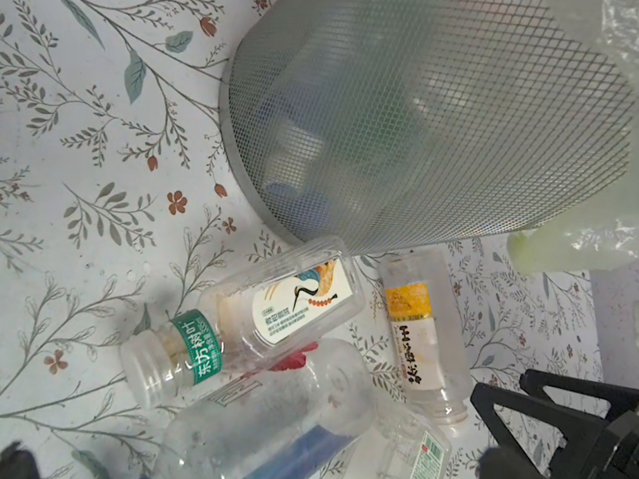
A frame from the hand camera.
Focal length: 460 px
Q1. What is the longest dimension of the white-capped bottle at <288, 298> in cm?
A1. 16.1

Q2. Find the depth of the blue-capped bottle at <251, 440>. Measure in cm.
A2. 25.7

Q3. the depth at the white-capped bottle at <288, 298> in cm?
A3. 29.6

